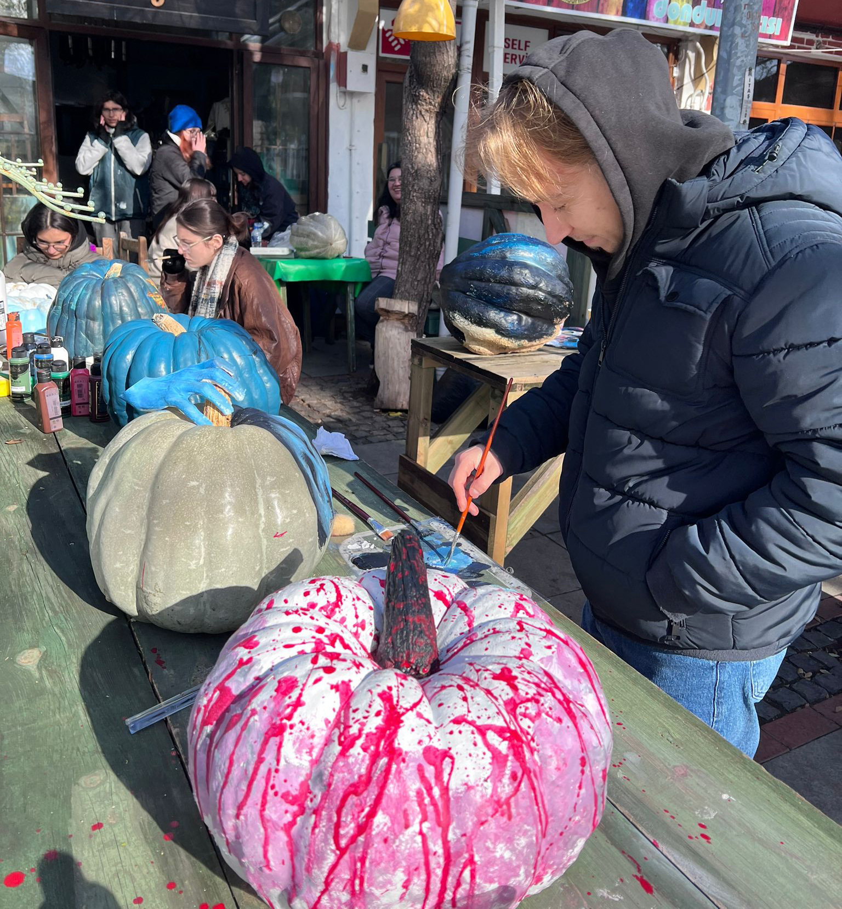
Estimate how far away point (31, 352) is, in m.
3.180
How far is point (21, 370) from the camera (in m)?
3.059
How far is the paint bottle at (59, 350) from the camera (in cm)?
315.8
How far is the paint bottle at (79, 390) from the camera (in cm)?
295.1
